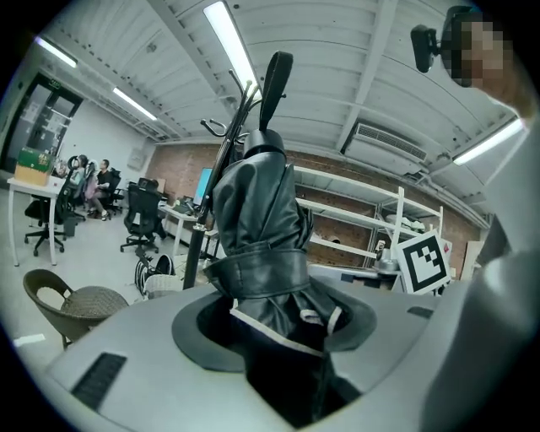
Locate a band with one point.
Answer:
(258, 266)

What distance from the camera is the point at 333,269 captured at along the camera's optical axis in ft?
0.509

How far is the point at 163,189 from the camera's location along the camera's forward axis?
2.323 m

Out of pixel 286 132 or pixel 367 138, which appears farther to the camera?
pixel 286 132

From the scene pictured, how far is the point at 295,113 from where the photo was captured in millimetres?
1737

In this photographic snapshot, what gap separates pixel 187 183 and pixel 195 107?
1677 millimetres

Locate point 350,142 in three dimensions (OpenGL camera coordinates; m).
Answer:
(1.240, 1.154, -1.674)

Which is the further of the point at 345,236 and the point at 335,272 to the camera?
the point at 345,236

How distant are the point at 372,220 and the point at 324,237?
843mm

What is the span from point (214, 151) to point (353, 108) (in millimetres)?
2763

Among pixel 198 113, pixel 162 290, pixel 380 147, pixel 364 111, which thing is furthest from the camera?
pixel 198 113

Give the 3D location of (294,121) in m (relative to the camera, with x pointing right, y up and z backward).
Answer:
(0.380, 1.642, -1.918)

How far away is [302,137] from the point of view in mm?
2315

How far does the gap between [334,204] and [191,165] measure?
3.235 metres

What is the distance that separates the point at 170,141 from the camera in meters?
2.926

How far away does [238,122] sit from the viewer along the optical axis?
0.464 meters

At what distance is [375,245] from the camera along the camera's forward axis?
1.784 metres

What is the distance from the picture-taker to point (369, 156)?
1736 millimetres
